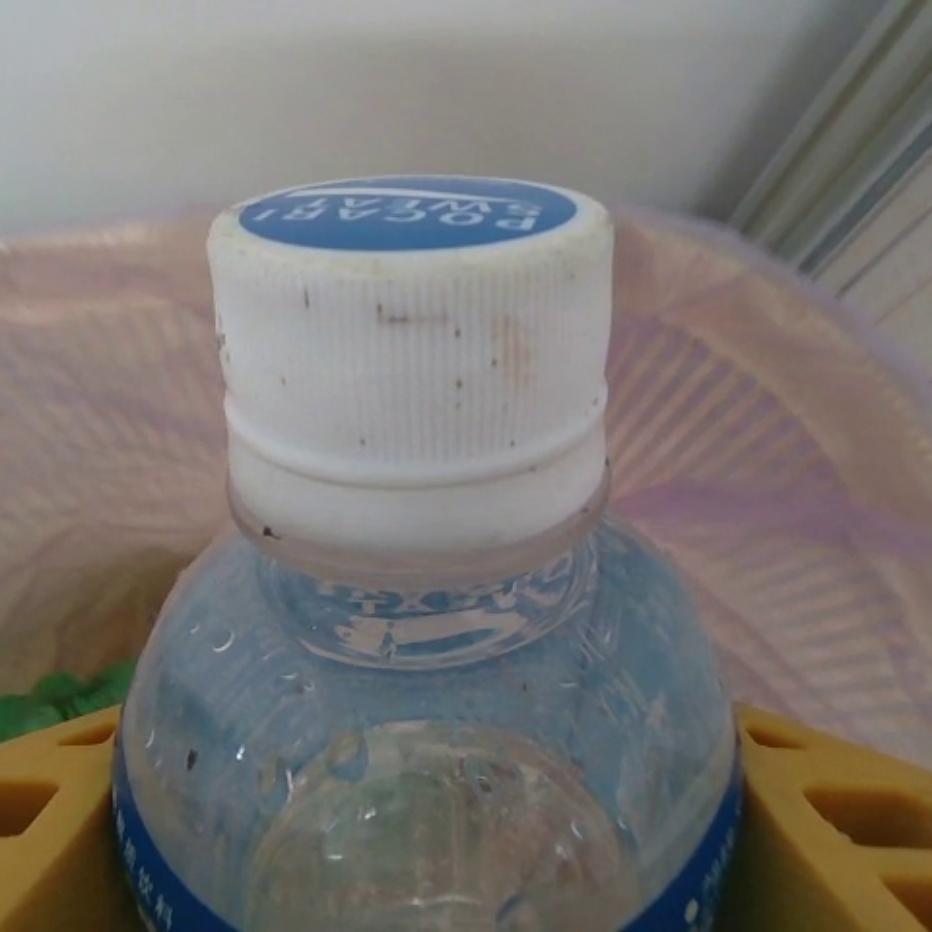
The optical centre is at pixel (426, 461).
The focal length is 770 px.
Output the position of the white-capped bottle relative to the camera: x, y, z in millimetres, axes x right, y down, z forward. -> [0, 21, 65]
